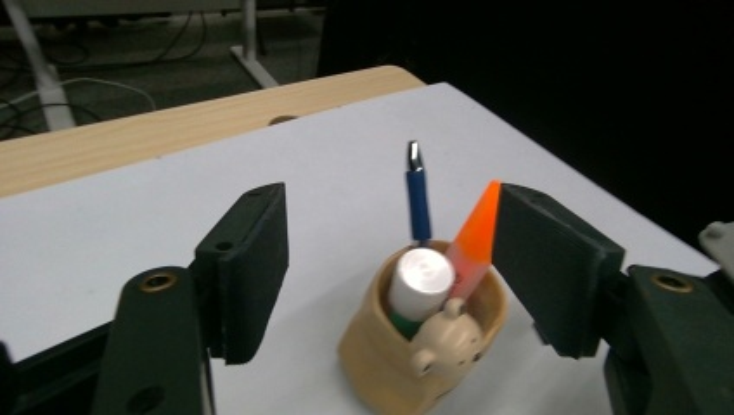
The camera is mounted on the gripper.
Q: How much larger is the depth of point (96, 239) than that of the blue pen seen at (418, 203) in centimetres?
A: 6.1
Q: How much larger is the depth of the orange marker seen at (473, 241) than that of the white-capped tube seen at (421, 275) in centimetres?
A: 2.7
Q: How much larger is the depth of point (132, 104) than that of point (459, 63) in centimetres?
A: 30.8
Q: How much larger is the depth of point (144, 85) than that of point (122, 151) in centimetres?
A: 106.0
Q: Please compute the straight-line distance between the white-capped tube seen at (421, 275) and the blue pen seen at (418, 203). Use centimetres.
A: 4.7
Q: How far from the camera would you say point (92, 197) is in centimetres?
A: 28.5
Q: Point (61, 211) is less than 20 centimetres from camera, true?
A: no
